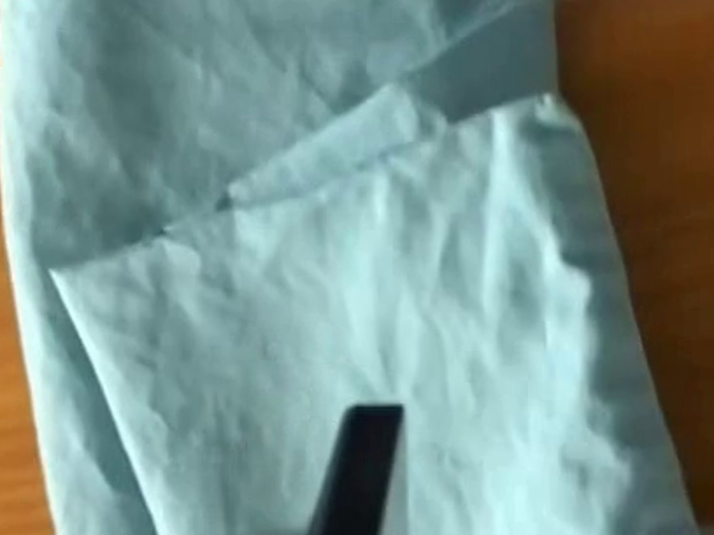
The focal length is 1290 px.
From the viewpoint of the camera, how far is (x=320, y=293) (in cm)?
28.2

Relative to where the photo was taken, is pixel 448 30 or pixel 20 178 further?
pixel 20 178

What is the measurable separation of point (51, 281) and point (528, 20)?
0.13 metres

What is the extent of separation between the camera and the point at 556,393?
24.0 centimetres

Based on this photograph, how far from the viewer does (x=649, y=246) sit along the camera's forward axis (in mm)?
301

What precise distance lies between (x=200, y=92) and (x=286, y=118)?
23 mm

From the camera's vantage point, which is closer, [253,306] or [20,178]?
[253,306]

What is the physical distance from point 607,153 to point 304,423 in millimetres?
97

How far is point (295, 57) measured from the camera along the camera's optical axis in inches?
12.08

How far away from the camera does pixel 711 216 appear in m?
0.30

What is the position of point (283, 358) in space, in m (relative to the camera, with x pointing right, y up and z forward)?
(-0.016, -0.020, 0.289)

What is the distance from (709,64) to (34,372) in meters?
0.18

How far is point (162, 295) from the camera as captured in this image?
30.4 centimetres

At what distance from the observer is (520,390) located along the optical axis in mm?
247

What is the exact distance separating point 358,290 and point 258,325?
1.12 inches

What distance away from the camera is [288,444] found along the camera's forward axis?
0.954 ft

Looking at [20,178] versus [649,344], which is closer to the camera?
[649,344]

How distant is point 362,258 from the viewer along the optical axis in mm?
275

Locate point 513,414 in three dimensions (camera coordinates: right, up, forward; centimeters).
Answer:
(3.1, -2.9, 24.8)

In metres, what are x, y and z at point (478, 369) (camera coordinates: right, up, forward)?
(0.024, -0.020, 0.255)

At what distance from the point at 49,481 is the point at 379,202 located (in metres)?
0.12
